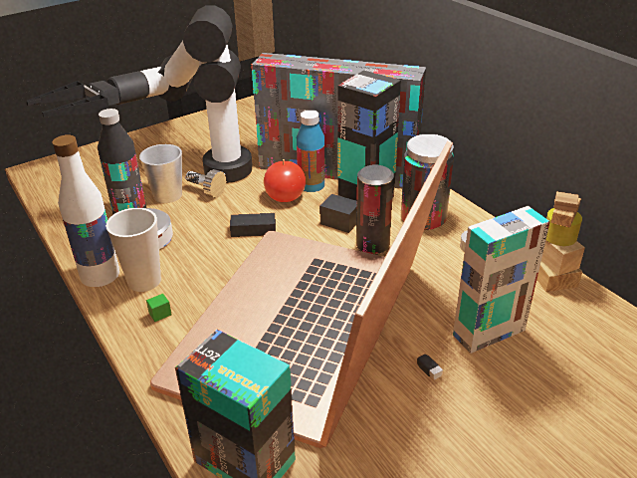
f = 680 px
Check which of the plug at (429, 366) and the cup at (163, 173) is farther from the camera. cup
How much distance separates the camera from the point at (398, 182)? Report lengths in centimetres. 120.5
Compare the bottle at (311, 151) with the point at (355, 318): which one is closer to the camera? point at (355, 318)
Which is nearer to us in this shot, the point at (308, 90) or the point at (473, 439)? point at (473, 439)
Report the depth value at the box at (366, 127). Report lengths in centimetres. 105.8
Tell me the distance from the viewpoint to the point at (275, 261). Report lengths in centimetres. 103.2
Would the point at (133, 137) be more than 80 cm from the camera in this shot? Yes
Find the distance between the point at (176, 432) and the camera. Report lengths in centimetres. 79.5
